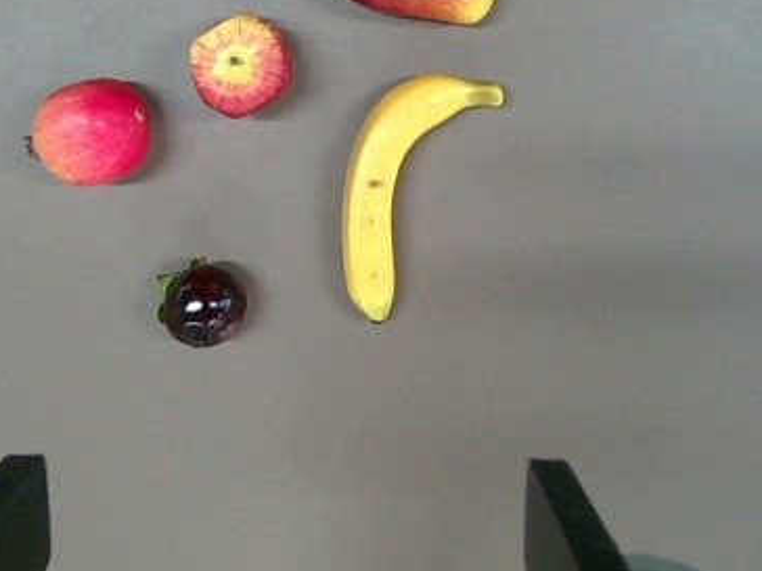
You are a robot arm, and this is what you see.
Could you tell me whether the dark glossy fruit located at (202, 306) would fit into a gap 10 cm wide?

yes

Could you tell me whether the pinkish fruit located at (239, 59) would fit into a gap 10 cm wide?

yes

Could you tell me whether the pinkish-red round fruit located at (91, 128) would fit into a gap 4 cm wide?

no

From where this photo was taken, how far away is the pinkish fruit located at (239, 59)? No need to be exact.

53 cm

